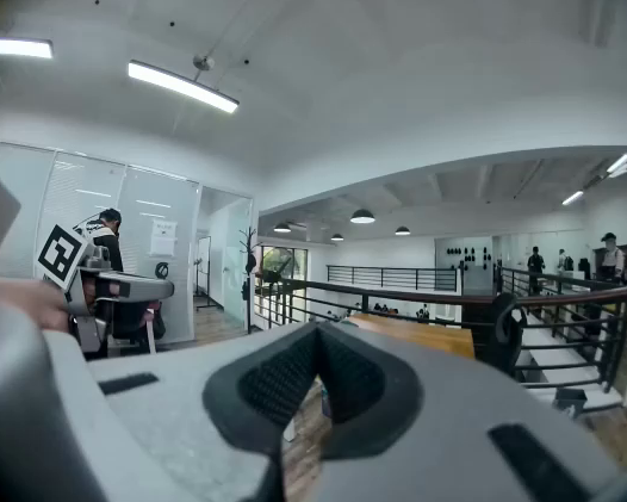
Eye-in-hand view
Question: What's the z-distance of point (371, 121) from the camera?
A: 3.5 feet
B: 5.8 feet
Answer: B

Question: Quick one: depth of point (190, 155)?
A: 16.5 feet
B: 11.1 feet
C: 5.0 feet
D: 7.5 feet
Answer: D

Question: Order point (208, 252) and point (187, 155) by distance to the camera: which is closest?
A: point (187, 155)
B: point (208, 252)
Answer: A

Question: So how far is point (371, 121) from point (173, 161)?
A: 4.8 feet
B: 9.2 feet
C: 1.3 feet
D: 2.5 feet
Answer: B

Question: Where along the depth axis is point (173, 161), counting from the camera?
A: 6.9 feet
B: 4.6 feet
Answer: A

